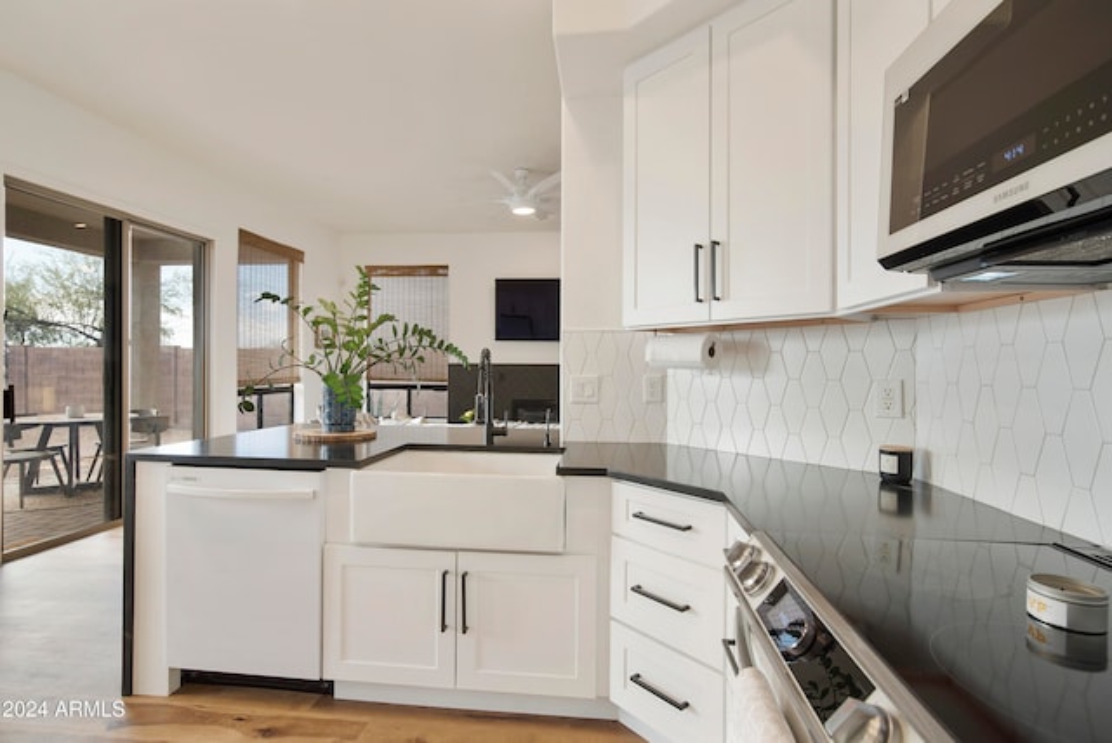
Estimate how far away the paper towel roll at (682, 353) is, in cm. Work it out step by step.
Endpoints: (644, 351), (719, 351)
Real size ~ 26.7 cm
Apparent size = 719 - 644 = 75 px
Focal length ~ 600 px
Distance = focal length * real size / apparent size = 600 * 26.7 / 75 = 213.6 cm
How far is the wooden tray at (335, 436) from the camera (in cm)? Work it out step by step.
Endpoints: (292, 433), (377, 437)
Real size ~ 34.8 cm
Apparent size = sqrt((377 - 292)**2 + (437 - 433)**2) = 85 px
Distance = focal length * real size / apparent size = 600 * 34.8 / 85 = 245.6 cm
